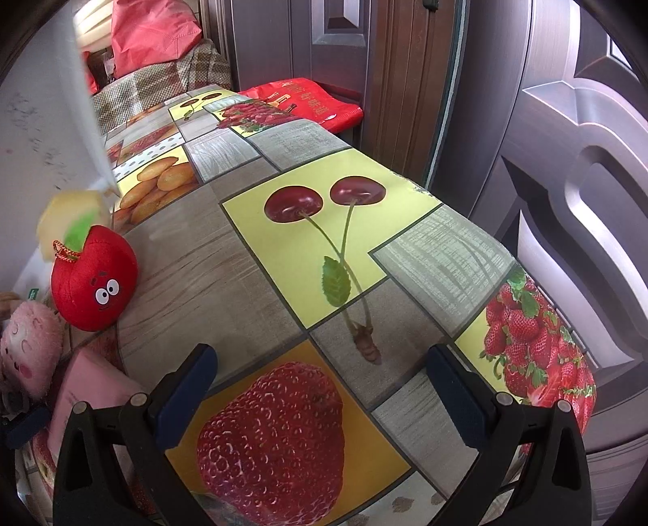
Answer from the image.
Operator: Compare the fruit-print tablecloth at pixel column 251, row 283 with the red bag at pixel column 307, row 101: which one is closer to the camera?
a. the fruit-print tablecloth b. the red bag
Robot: a
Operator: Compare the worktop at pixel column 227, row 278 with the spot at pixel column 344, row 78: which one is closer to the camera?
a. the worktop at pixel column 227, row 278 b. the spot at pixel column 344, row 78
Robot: a
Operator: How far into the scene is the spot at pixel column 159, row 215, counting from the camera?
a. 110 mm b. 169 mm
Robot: b
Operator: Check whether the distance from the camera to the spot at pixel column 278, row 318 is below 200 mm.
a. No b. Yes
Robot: b
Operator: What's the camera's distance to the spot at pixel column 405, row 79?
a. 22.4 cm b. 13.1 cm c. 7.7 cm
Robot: a
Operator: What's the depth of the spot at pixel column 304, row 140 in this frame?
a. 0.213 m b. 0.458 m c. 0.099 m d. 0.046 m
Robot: a
